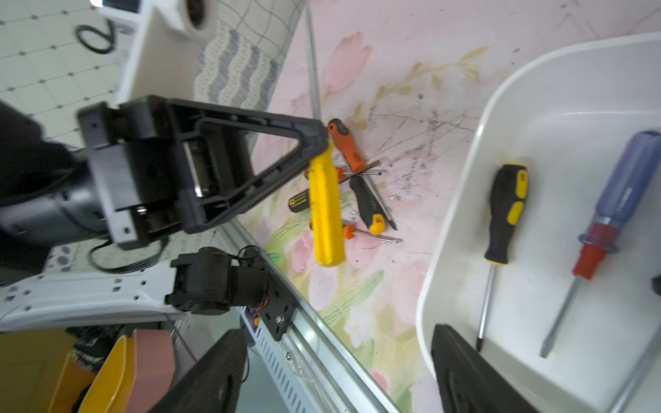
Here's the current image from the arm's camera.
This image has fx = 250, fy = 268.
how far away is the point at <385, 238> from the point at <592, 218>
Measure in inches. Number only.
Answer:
7.2
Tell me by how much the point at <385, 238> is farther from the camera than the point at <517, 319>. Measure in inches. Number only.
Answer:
4.0
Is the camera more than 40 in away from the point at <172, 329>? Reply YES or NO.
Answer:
NO
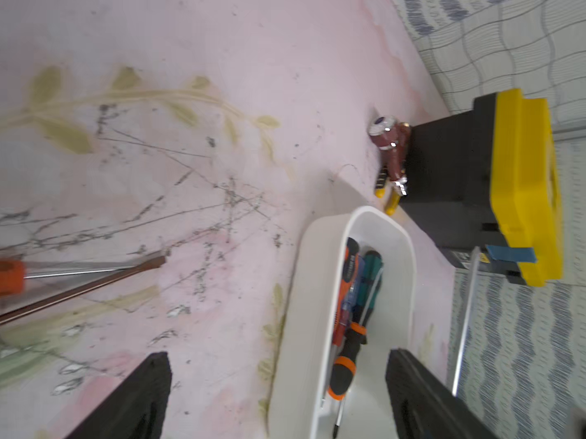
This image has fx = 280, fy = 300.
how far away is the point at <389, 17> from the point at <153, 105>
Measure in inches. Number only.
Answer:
17.7
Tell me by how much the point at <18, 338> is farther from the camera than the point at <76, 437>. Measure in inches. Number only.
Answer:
3.4
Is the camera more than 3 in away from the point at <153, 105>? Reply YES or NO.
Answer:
YES
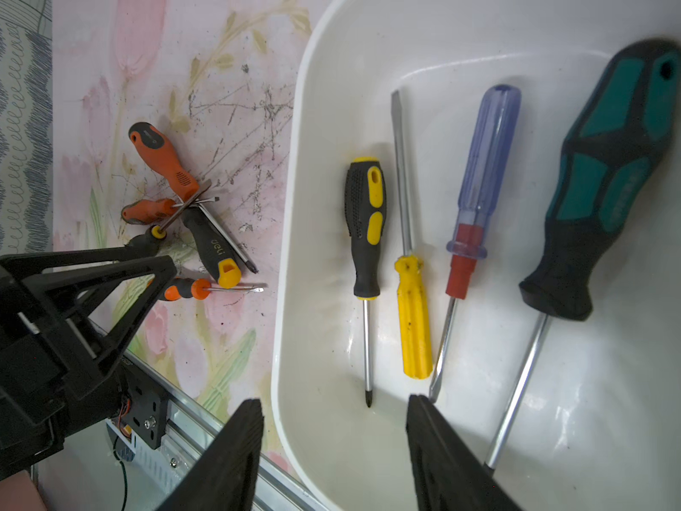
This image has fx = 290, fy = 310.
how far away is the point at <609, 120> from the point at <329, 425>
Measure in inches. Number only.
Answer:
8.0
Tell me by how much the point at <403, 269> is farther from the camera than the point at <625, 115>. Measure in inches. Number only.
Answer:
2.4
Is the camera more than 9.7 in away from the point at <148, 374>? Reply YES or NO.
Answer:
YES
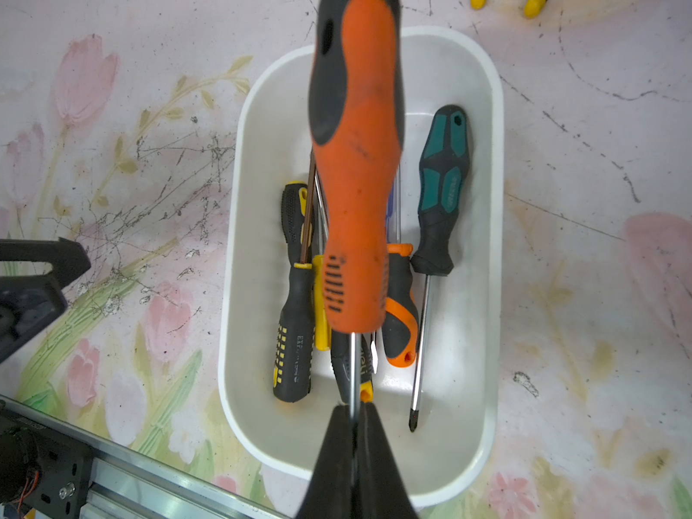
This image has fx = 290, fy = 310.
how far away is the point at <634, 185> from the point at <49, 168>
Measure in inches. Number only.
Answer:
23.4
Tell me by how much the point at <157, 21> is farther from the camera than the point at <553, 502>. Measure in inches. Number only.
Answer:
5.6
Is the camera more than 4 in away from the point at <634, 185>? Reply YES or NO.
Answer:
YES
